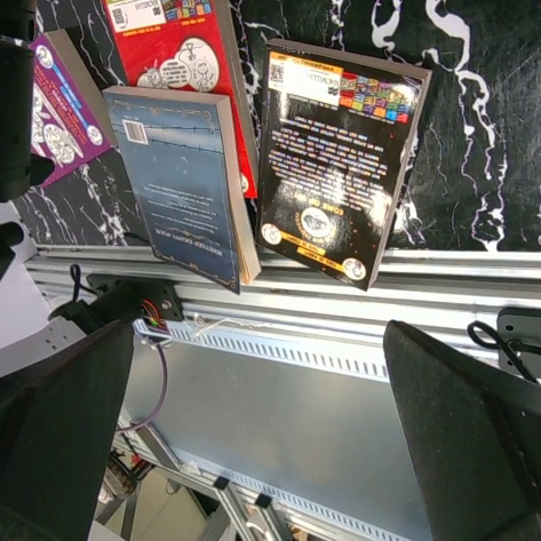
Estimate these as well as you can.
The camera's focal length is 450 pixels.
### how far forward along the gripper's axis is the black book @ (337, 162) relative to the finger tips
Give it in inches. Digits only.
9

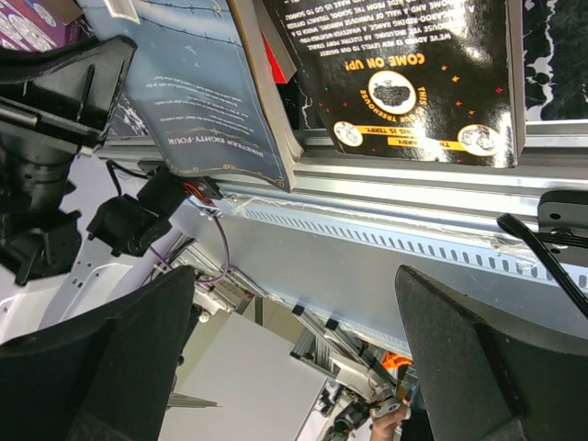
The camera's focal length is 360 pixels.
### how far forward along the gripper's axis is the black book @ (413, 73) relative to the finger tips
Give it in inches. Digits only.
4

